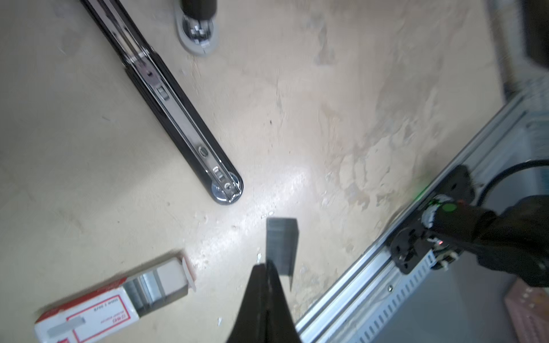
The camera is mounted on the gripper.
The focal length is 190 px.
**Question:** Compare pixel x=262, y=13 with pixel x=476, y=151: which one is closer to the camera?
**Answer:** Of the two, pixel x=262, y=13 and pixel x=476, y=151, the one nearest the camera is pixel x=262, y=13.

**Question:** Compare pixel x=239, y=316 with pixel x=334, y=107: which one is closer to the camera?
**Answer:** Of the two, pixel x=239, y=316 and pixel x=334, y=107, the one nearest the camera is pixel x=239, y=316.

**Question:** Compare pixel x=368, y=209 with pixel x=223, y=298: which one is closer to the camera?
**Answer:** Of the two, pixel x=368, y=209 and pixel x=223, y=298, the one nearest the camera is pixel x=223, y=298.

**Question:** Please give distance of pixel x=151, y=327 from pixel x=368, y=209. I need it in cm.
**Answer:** The distance of pixel x=151, y=327 from pixel x=368, y=209 is about 30 cm.

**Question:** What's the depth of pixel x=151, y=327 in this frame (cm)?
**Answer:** The camera sees pixel x=151, y=327 at a depth of 20 cm.

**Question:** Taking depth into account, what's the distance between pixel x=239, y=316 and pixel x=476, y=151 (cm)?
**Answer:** The actual distance between pixel x=239, y=316 and pixel x=476, y=151 is close to 49 cm.

